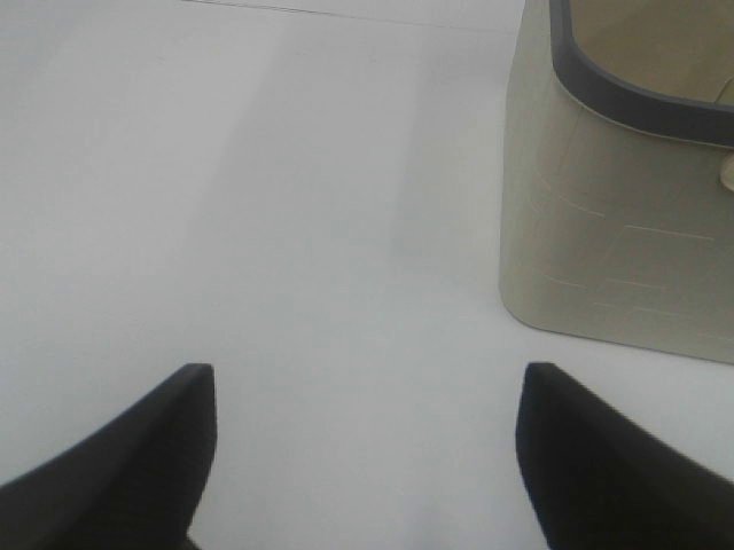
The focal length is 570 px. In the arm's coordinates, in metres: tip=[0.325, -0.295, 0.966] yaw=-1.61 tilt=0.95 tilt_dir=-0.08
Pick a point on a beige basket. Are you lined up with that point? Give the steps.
Beige basket: pixel (617, 206)
Where the gripper would land if it went straight down: below the picture
Offset right in the picture: about 0.147 m
Offset up in the picture: about 0.155 m
Picture right, in the arm's axes = (cos(yaw), sin(yaw)) = (cos(-1.61), sin(-1.61)) = (-0.039, -0.999)
Picture up, in the arm's axes = (-sin(yaw), cos(yaw)) = (0.999, -0.039)
Move = offset right * picture right + offset up * picture up = 0.147 * (-0.039, -0.999) + 0.155 * (0.999, -0.039) = (0.149, -0.153) m
New position = tip + move = (0.325, -0.295) + (0.149, -0.153) = (0.474, -0.448) m
Length of the move = sqrt(0.149^2 + (-0.153)^2) = 0.214 m
Lined up (within 0.02 m)? 0.214 >= 0.02, so no
